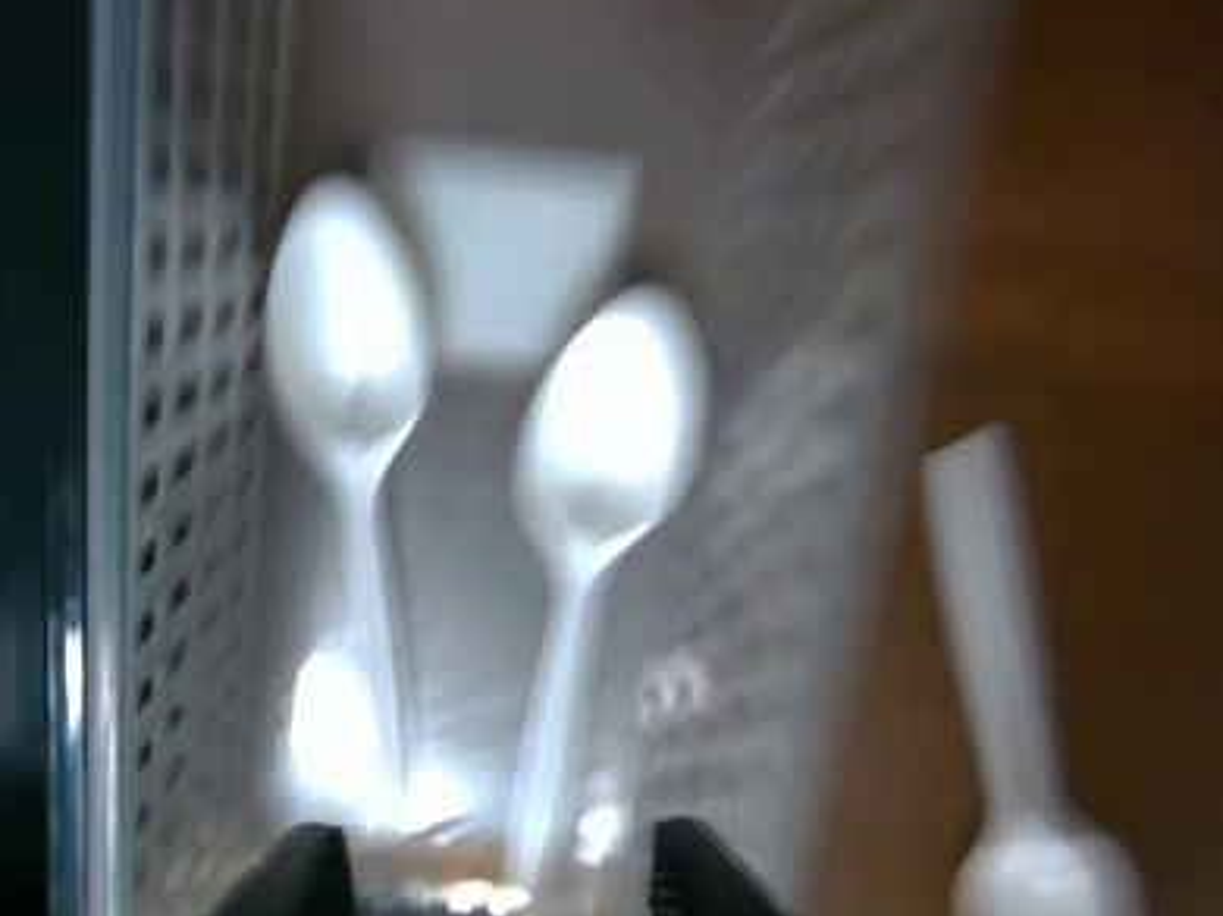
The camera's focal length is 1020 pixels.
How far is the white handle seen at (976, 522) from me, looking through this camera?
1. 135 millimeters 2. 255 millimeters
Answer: 2. 255 millimeters
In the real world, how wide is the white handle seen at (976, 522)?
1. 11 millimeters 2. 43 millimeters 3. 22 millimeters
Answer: 3. 22 millimeters
